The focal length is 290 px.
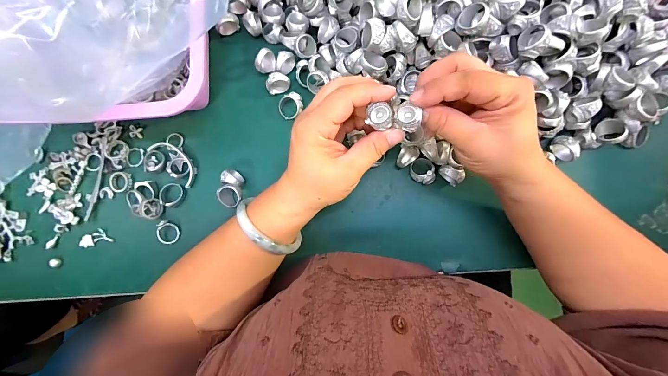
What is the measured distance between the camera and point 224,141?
1.104 feet

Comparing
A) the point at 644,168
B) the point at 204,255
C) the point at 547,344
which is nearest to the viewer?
the point at 547,344

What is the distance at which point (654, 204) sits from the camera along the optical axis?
12.22 inches

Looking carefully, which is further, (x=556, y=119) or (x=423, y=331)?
(x=556, y=119)

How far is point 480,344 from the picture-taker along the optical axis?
0.654ft

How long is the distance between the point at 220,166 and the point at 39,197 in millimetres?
208

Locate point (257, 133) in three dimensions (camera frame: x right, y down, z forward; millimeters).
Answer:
(-87, -62, 336)

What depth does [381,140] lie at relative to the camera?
23.1 cm

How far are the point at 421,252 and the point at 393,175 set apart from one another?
0.089 meters

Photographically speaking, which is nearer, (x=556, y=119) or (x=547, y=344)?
(x=547, y=344)

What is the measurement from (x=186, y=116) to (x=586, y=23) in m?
0.401

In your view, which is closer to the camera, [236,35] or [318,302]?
[318,302]

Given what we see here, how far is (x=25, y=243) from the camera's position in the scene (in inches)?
13.07

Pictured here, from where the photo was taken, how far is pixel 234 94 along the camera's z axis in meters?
0.340

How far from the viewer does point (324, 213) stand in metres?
0.317

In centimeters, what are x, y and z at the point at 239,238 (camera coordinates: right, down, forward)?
(-8.4, 4.5, 26.2)

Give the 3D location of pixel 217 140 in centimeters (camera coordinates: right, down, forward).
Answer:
(-13.3, -5.4, 33.7)

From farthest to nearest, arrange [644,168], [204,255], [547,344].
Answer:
[644,168] > [204,255] > [547,344]

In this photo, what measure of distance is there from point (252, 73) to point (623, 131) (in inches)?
15.28

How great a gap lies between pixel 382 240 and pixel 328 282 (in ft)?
0.330

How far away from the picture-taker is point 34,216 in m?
0.334

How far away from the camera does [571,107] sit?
0.945ft

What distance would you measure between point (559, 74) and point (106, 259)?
0.500 metres
